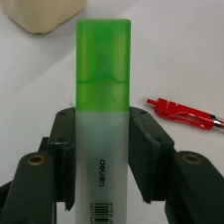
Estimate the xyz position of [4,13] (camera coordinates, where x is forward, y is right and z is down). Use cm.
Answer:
(23.6, -12.6, -11.6)

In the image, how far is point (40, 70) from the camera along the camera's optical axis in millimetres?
208

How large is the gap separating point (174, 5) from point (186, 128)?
159 millimetres

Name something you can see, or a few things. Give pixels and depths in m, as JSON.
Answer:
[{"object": "highlighter", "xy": [101, 120], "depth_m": 0.084}]

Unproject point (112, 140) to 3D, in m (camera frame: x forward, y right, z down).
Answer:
(0.086, 0.000, 0.011)

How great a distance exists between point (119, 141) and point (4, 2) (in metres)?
0.203

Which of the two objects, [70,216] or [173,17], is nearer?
[70,216]

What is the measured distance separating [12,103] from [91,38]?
13.8cm

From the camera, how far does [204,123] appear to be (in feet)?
0.643

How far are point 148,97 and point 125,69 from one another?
5.09 inches

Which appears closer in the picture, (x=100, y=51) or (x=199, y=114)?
(x=100, y=51)

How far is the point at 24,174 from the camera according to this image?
58mm

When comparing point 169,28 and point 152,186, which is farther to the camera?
point 169,28

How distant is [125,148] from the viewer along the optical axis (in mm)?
90

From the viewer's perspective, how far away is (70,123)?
8.2 cm

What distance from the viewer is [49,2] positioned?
0.611 feet

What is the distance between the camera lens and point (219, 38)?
0.830 ft

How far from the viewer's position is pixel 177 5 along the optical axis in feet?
0.886
